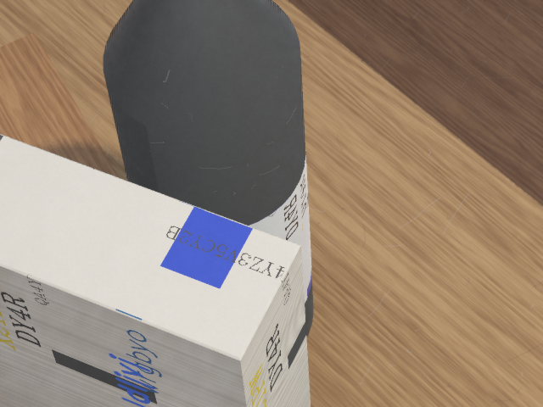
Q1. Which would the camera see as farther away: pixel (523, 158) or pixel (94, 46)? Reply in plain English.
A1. Probably pixel (523, 158).

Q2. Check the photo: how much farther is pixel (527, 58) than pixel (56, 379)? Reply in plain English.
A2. 1164 millimetres behind.

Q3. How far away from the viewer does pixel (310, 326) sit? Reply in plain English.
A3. Estimated at 890 millimetres.

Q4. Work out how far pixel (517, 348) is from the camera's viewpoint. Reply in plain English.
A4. 880 millimetres from the camera.

